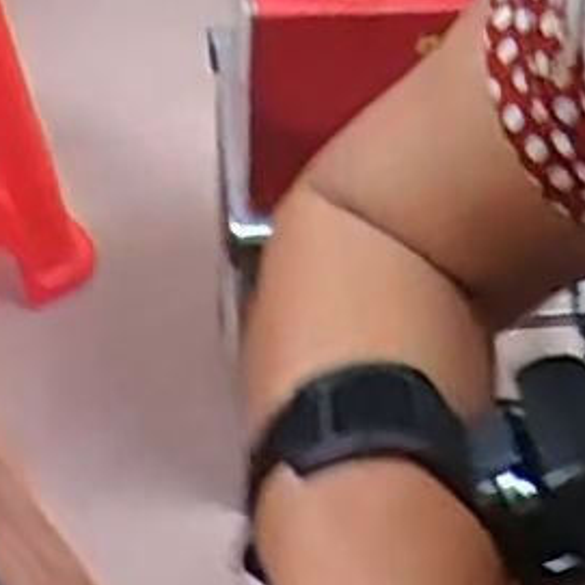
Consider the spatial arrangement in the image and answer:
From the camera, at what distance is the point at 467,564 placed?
0.247m

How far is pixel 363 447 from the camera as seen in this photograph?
0.879 feet

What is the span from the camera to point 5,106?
936 millimetres

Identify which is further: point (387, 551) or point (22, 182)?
point (22, 182)

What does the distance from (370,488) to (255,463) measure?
0.158 feet

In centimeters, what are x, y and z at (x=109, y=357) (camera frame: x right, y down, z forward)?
(-17.4, 6.1, 113.5)

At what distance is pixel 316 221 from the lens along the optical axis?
337mm

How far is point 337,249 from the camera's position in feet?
1.070

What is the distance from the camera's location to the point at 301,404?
0.948 feet

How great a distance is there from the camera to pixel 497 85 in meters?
0.290

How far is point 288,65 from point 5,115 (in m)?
0.385

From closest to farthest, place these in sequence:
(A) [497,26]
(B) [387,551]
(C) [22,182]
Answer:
(B) [387,551], (A) [497,26], (C) [22,182]

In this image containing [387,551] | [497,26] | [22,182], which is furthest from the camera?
[22,182]

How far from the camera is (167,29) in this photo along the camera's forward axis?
6.210 ft

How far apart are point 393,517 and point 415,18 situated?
41.4 centimetres

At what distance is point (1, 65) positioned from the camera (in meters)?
0.919

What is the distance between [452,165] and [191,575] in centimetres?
65.8

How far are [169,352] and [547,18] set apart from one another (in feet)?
3.014

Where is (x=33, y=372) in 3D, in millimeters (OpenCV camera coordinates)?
(-236, 73, 1090)

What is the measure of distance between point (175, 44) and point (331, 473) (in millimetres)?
1719

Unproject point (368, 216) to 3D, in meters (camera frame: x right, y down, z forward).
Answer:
(0.021, -0.021, 0.334)
